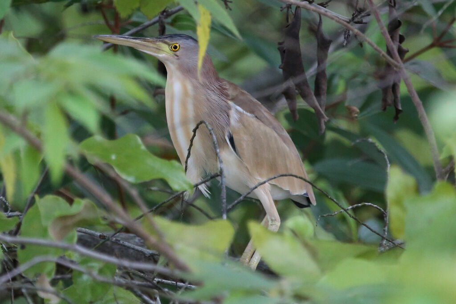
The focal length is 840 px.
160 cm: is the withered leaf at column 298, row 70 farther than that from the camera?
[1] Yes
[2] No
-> 2
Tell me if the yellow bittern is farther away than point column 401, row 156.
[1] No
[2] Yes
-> 1
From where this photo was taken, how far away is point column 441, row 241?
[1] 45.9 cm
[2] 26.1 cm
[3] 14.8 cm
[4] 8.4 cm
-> 1
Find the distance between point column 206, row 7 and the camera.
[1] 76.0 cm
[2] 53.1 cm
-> 2
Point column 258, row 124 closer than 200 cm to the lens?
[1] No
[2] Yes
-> 2
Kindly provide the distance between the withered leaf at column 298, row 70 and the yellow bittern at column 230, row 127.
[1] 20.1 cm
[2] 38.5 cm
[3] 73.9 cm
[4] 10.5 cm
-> 4
